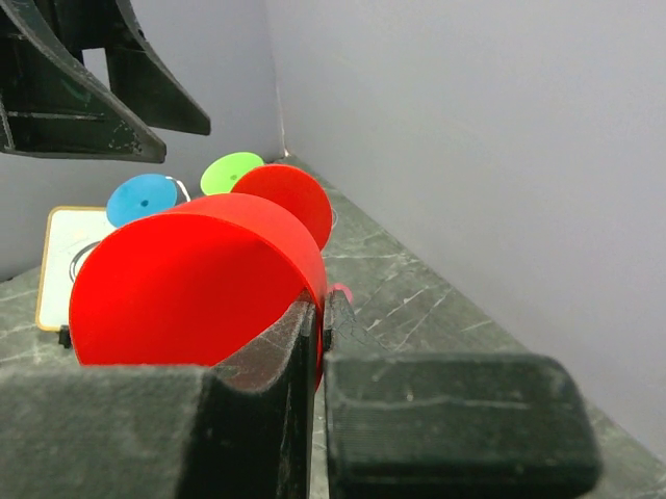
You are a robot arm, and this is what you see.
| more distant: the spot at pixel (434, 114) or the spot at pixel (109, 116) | the spot at pixel (434, 114) |
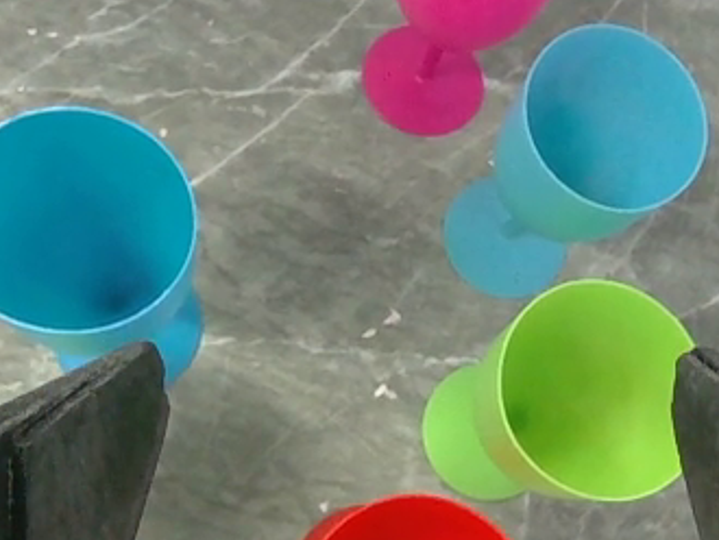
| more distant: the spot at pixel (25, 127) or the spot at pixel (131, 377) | the spot at pixel (25, 127) |
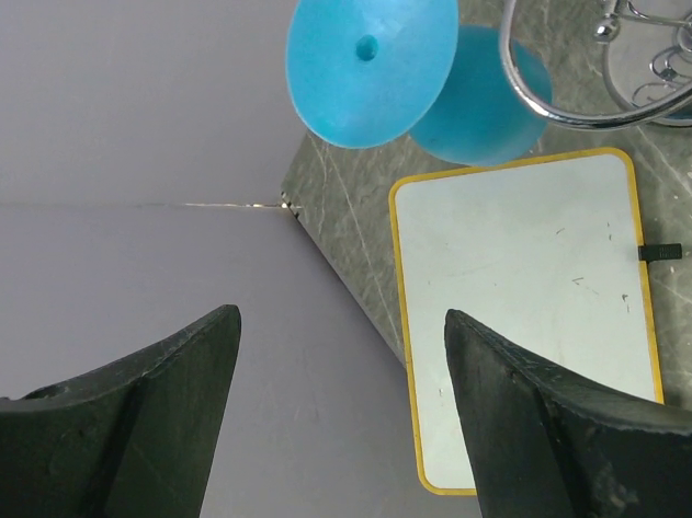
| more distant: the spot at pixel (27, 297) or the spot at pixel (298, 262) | the spot at pixel (298, 262) |
